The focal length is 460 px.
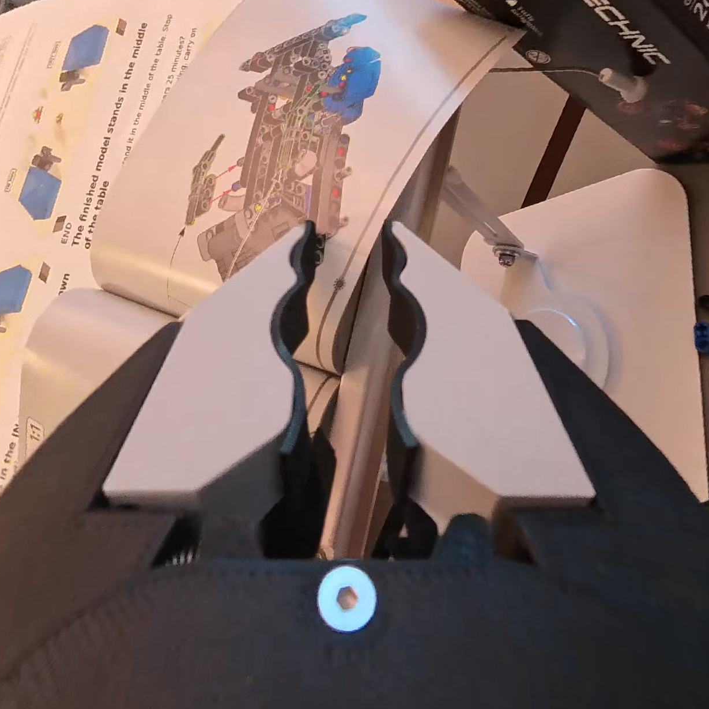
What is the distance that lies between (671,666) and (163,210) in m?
0.188

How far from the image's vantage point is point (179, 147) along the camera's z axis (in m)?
0.178

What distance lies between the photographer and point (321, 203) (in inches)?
5.91

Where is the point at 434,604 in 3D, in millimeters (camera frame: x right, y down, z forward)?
(8, 25, 54)

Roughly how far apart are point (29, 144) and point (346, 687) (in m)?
0.288

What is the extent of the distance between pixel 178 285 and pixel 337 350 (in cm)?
6.9

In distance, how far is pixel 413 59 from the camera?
0.521 feet

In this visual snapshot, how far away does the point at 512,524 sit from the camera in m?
0.066

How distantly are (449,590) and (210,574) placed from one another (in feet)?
0.086

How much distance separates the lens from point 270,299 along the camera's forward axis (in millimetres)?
99

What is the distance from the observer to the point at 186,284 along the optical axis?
6.89 inches

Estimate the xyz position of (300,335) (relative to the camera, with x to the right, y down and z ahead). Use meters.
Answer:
(-0.013, -0.006, 0.109)

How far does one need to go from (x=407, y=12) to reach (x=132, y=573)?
0.207 meters

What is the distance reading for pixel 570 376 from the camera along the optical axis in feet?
0.273

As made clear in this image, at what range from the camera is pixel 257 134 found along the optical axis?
16.6 centimetres

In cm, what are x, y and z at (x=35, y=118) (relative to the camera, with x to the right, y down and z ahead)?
(-17.3, -12.9, 22.9)

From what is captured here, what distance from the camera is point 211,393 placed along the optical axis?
8.0 centimetres
